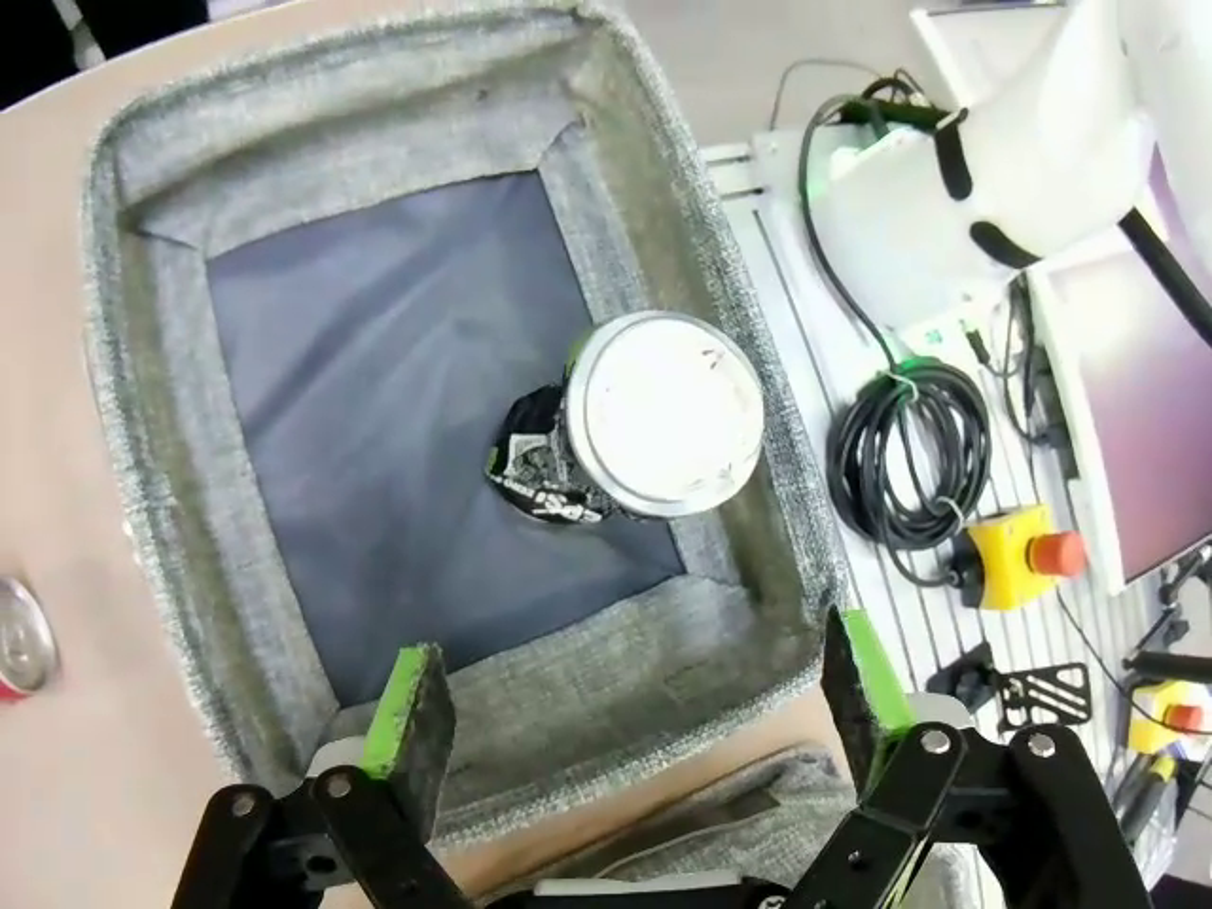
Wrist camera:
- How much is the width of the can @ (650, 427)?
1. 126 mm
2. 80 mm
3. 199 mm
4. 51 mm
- 4
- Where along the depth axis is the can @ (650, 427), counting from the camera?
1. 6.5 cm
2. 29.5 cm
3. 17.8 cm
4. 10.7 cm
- 3
